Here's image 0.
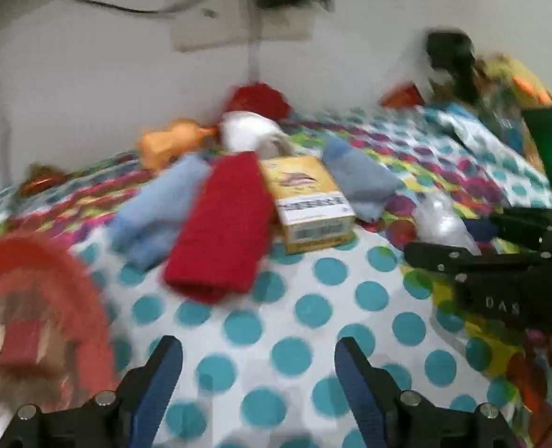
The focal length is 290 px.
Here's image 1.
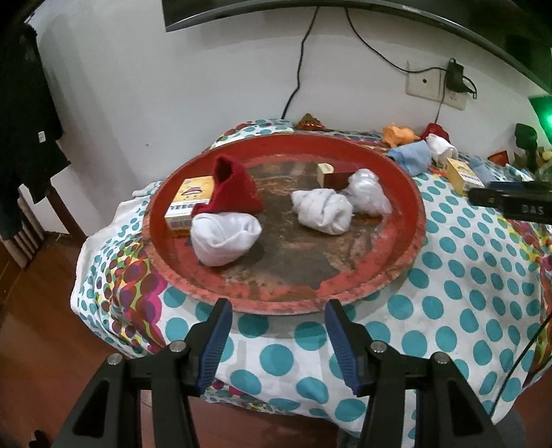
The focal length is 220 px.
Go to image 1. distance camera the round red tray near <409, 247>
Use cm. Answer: About 16.0 centimetres.
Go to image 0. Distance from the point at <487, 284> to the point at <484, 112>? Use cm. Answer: About 43.7 centimetres.
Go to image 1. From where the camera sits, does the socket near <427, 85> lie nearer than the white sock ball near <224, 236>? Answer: No.
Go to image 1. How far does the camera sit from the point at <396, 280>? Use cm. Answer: About 17.8 centimetres.
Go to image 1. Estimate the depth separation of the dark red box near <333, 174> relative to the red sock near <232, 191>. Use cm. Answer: About 7.2 centimetres.
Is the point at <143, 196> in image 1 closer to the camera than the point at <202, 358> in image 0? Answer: No.
